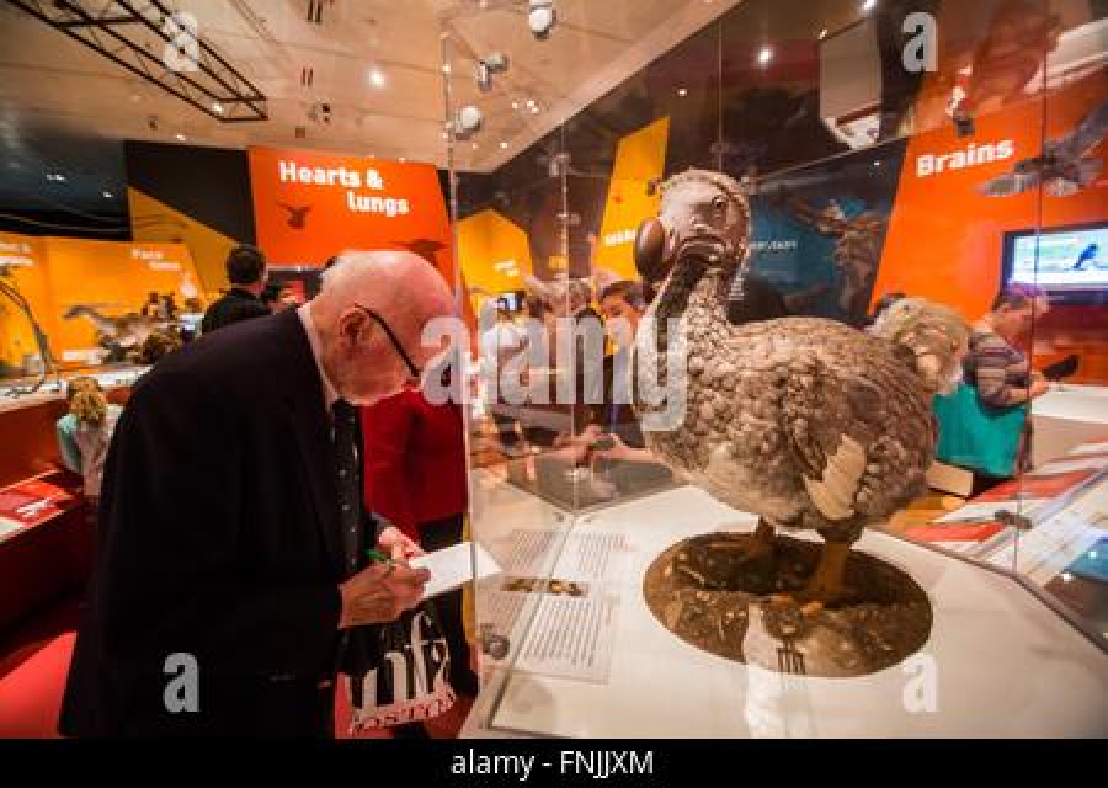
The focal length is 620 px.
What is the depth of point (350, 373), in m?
0.970
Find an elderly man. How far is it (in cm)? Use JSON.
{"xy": [252, 518], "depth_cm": 89.3}
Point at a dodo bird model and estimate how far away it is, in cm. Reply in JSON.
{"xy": [789, 387], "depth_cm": 104.4}
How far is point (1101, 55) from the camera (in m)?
1.136
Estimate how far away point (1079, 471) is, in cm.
129.6
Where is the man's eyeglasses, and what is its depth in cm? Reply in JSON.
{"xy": [392, 341], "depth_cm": 94.6}
